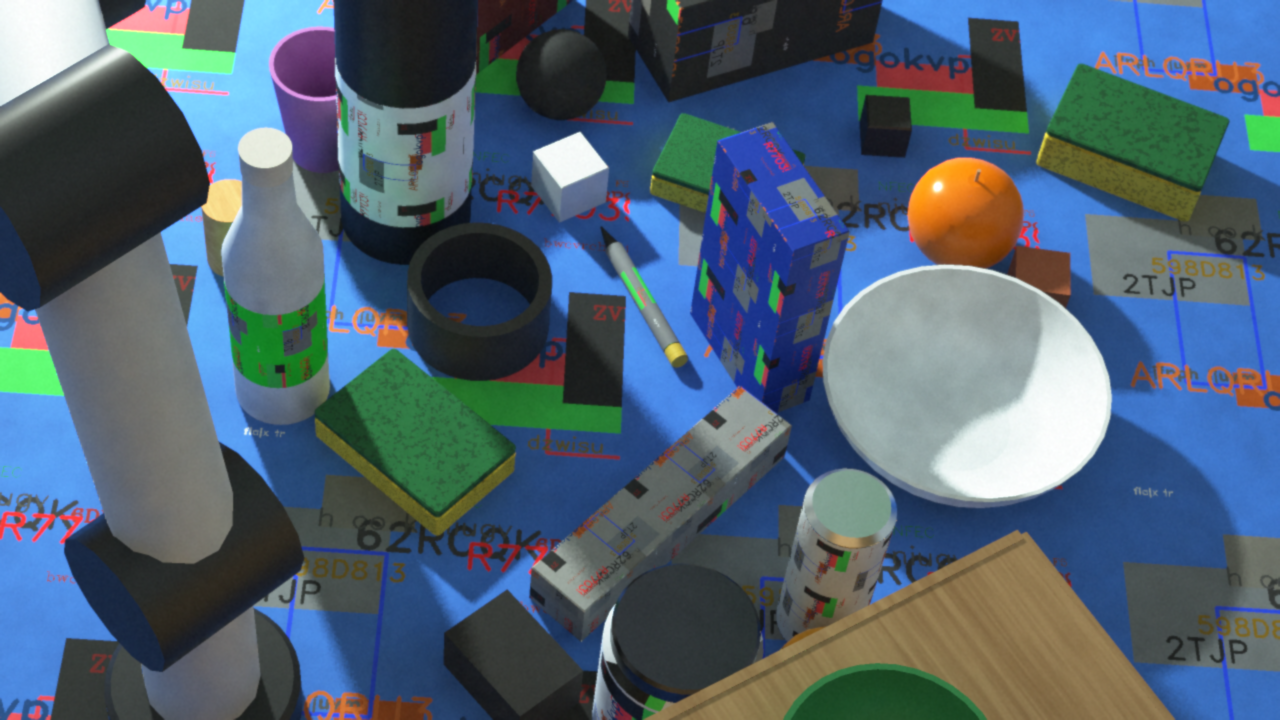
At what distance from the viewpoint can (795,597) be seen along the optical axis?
138.8 centimetres

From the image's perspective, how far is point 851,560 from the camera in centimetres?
133.2

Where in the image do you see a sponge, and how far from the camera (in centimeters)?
[415,441], 146.3 centimeters

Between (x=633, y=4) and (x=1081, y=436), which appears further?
(x=633, y=4)

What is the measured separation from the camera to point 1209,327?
63.07 inches

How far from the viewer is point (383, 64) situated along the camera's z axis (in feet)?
4.673

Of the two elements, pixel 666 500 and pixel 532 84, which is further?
pixel 532 84

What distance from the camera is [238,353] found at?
1.451 meters

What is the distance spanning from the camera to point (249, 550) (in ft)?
3.984

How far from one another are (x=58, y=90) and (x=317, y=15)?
0.693 meters

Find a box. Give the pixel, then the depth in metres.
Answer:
(659, 511), 1.436 metres

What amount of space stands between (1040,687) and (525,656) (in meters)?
0.390

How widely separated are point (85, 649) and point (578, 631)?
291 mm

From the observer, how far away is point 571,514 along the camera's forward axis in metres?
1.473

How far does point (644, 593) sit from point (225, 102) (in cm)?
54.6

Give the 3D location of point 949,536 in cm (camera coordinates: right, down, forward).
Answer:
(19.5, 11.1, 148.6)

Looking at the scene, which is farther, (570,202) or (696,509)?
(570,202)

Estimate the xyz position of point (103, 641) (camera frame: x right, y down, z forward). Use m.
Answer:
(-0.317, 0.166, 1.395)

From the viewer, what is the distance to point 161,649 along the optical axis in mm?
1196
